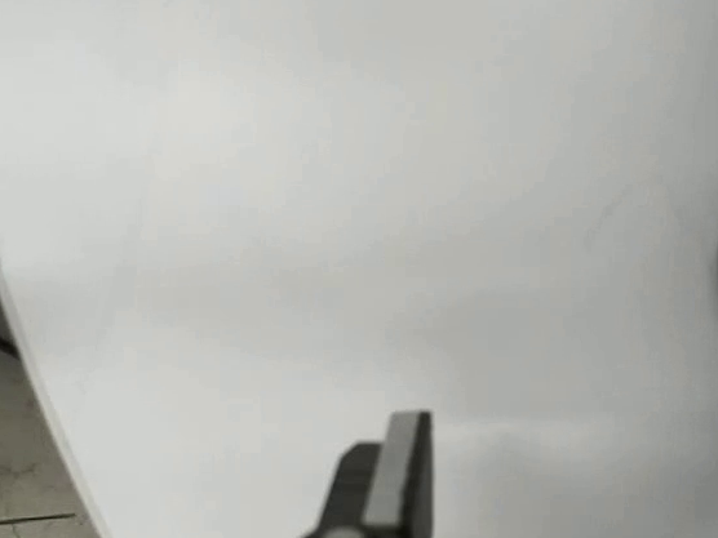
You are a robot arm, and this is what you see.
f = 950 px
Q: Which is at less depth: the spot at 390,494 or the spot at 178,430?
[A] the spot at 178,430
[B] the spot at 390,494
A: [B]
Q: So how far away from us is the spot at 625,232 in this picture?
[A] 9 centimeters
[B] 19 centimeters
A: [B]
Q: Guess how far the spot at 348,112 is from the lens.
[A] 74 centimeters
[B] 37 centimeters
[C] 148 centimeters
[D] 18 centimeters
A: [D]
Q: Distance of the spot at 390,494 relative to the spot at 248,150?
[A] 39 centimeters
[B] 8 centimeters
[C] 18 centimeters
[D] 83 centimeters
A: [B]
Q: How far is the spot at 359,376 away from the spot at 465,119?
[A] 25 centimeters
[B] 6 centimeters
[C] 12 centimeters
A: [B]
Q: Check whether the distance from the camera to the spot at 465,119 is below 39 centimeters.
[A] No
[B] Yes
A: [B]
